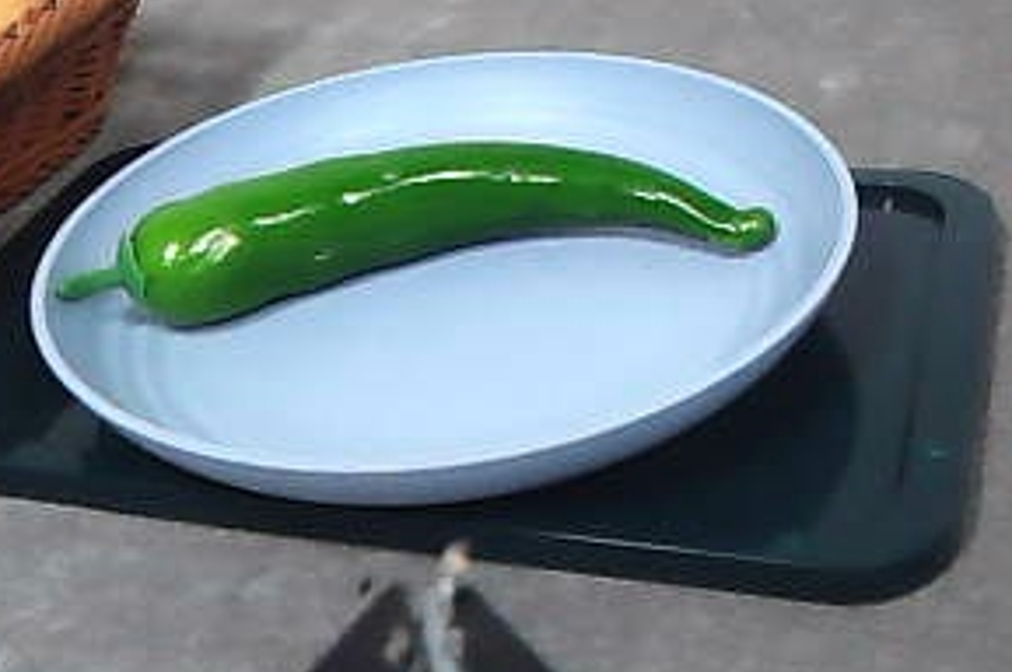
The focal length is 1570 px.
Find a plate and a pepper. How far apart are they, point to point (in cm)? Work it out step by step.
Plate: at (495, 369), depth: about 37.4 cm
Pepper: at (239, 246), depth: about 39.2 cm
Offset in the image plane: about 7.0 cm
Depth offset = 39.2 - 37.4 = 1.8 cm
Distance = sqrt(offset in the image plane^2 + depth offset^2) = sqrt(7.0^2 + 1.8^2) = 7.2 cm
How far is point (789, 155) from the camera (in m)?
0.40
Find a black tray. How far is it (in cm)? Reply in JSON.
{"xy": [824, 484], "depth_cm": 32.4}
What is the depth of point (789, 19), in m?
0.54
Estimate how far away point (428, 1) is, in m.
0.60
